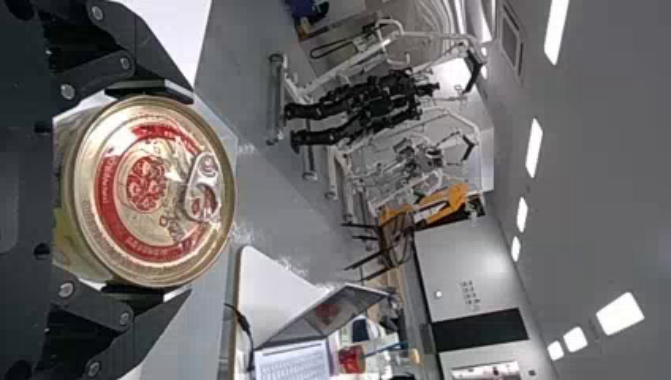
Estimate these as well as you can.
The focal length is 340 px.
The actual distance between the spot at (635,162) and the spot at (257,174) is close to 10.2 ft.
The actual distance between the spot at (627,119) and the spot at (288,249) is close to 9.7 ft.
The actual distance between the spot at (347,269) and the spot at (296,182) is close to 4.0 ft.
